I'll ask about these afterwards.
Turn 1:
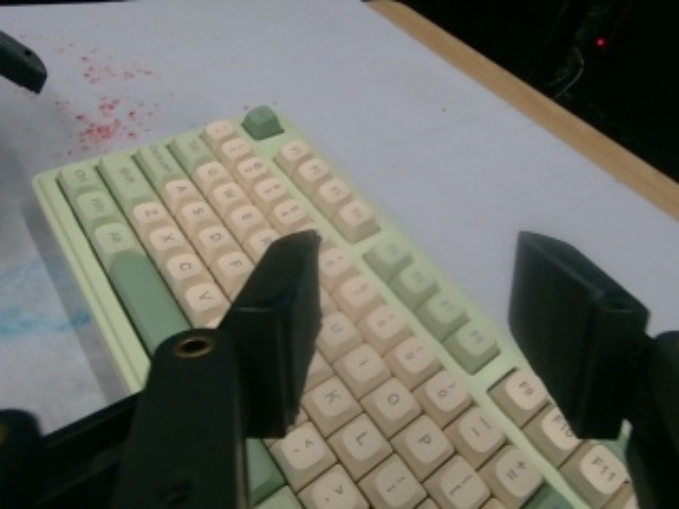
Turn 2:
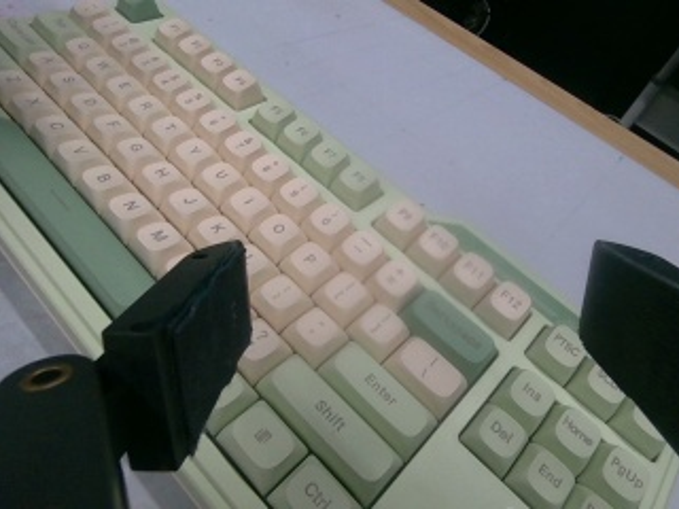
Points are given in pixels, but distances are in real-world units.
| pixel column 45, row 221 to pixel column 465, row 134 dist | 25.7 cm. |
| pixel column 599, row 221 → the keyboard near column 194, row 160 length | 25.0 cm. |
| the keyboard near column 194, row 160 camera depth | 20.6 cm. |
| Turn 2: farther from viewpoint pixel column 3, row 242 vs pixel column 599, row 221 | Pixel column 599, row 221. |
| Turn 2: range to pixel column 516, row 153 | 32.2 cm. |
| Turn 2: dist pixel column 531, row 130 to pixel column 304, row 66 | 18.0 cm. |
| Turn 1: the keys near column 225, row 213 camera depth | 23.7 cm. |
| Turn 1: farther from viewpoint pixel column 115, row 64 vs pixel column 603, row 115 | Pixel column 603, row 115. |
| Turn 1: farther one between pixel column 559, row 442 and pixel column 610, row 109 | Pixel column 610, row 109. |
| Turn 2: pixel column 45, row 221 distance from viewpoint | 17.7 cm. |
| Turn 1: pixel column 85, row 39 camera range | 37.8 cm. |
